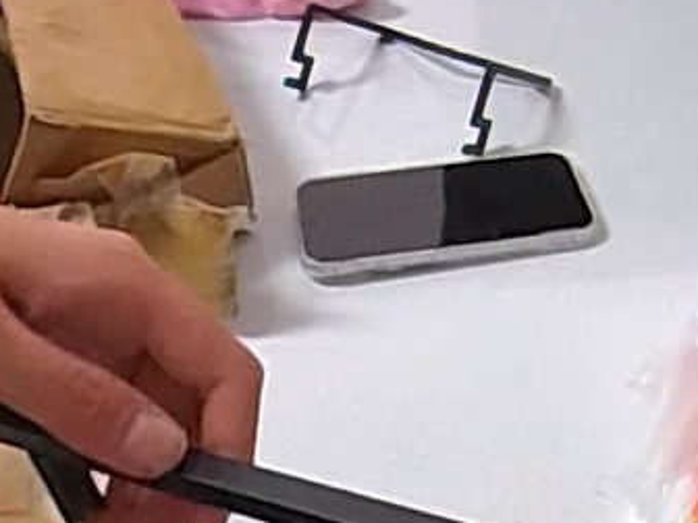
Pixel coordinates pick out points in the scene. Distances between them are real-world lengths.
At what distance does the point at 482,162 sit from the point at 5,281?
16.66 inches

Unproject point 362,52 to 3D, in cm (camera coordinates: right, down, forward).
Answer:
(1.0, -14.6, 81.9)

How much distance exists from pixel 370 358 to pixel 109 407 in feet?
1.00

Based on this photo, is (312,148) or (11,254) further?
(312,148)

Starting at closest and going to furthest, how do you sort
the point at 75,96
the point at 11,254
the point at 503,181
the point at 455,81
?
the point at 11,254, the point at 75,96, the point at 503,181, the point at 455,81

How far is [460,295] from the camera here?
2.062 feet

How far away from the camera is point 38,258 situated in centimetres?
30.9

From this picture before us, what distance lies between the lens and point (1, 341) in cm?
29.8

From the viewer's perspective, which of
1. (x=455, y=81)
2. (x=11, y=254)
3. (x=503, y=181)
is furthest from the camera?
(x=455, y=81)

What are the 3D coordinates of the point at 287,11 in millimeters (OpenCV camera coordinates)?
(-44, -182, 852)

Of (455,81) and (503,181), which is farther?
(455,81)

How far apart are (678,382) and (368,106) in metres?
0.36

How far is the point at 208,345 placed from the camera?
319 mm

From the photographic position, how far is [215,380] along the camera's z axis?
0.32 meters

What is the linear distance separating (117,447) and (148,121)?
1.064ft

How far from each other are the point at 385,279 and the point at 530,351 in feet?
0.30

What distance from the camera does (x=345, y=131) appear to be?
0.82 meters

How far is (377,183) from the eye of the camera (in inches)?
26.84

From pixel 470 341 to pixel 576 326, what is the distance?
5.5cm

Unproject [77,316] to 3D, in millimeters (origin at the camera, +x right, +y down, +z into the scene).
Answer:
(-70, 14, 315)

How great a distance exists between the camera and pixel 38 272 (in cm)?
30.8

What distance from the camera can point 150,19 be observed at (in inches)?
27.21
